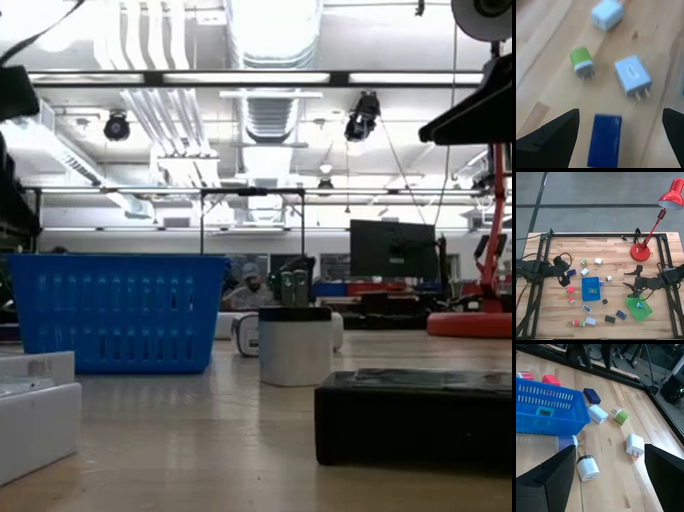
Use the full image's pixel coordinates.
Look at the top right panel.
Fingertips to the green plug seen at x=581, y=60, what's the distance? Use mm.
Looks like 125 mm.

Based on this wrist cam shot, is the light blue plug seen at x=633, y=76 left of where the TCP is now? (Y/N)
N

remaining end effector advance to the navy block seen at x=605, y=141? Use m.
Close to 0.051 m.

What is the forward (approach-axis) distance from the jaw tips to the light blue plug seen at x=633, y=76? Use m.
About 0.094 m along the axis.

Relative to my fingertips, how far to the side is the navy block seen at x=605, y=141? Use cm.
For the navy block seen at x=605, y=141: 1.3 cm left.

